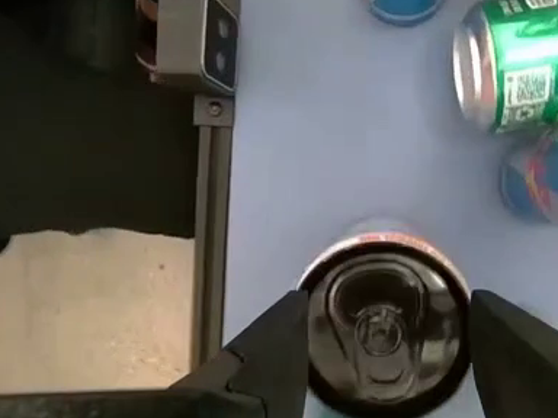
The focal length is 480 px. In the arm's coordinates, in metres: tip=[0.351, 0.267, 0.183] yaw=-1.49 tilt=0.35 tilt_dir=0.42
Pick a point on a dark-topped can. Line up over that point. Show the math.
Dark-topped can: at (378, 328)
Spot straight below the gripper: (393, 301)
Error right in the picture ≈ -0.004 m
Error up in the picture ≈ -0.008 m
Picture right, in the arm's axes = (cos(yaw), sin(yaw)) = (cos(-1.49), sin(-1.49)) = (0.081, -0.997)
Picture up, in the arm's axes = (-sin(yaw), cos(yaw)) = (0.997, 0.081)
Move = error right × picture right + error up × picture up = -0.004 × (0.081, -0.997) + (-0.008) × (0.997, 0.081) = (-0.008, 0.003) m
Goal = tip + move = (0.351, 0.267) + (-0.008, 0.003) = (0.343, 0.270) m
Length of the move = √((-0.008)² + 0.003²) = 0.009 m
Lined up before the move (within 0.02 m)? 0.009 < 0.02, so yes
